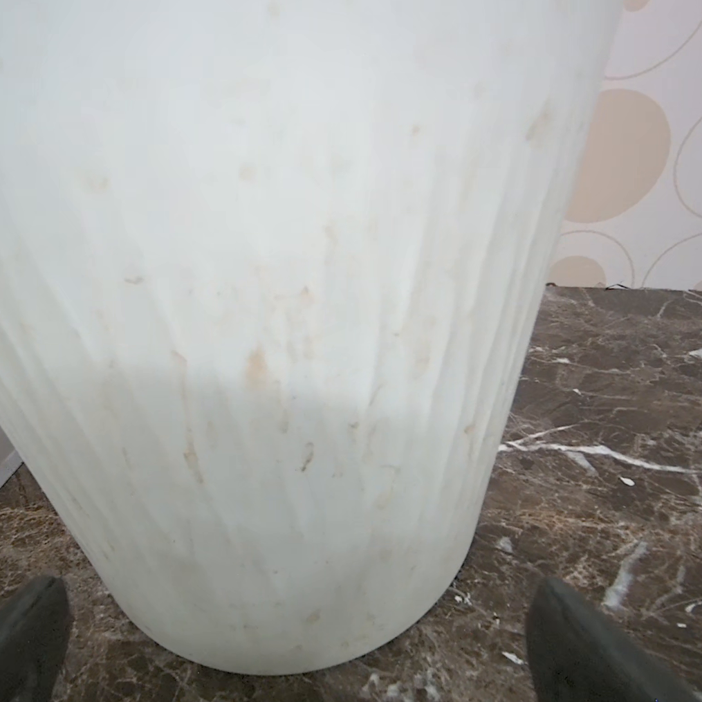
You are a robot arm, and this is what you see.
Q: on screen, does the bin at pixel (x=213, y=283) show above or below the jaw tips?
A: In the picture, the bin at pixel (x=213, y=283) is above the jaw tips.
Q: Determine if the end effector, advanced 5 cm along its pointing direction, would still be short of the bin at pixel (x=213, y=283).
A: No
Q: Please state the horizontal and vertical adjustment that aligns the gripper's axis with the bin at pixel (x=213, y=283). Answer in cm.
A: Shift 1.4 cm left and 5.8 cm up.
